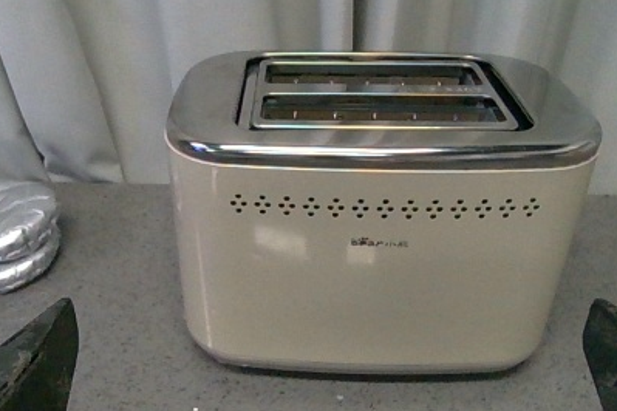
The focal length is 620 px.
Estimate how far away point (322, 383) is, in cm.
41.1
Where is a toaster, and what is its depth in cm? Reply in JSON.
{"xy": [379, 204], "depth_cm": 33.4}
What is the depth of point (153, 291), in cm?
49.3
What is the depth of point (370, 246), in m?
0.349
